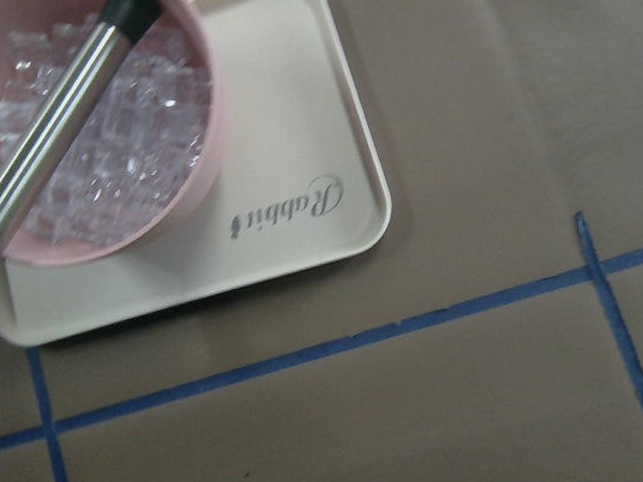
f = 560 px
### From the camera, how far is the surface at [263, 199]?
Roughly 40.0 cm.

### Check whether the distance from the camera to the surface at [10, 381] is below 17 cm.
Nope.

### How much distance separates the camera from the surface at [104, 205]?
Depth: 36.1 cm.

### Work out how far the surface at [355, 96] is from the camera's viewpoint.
It's about 39.5 cm away.

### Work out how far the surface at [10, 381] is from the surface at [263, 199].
Just about 23.6 cm.

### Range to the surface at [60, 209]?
Around 36.4 cm.

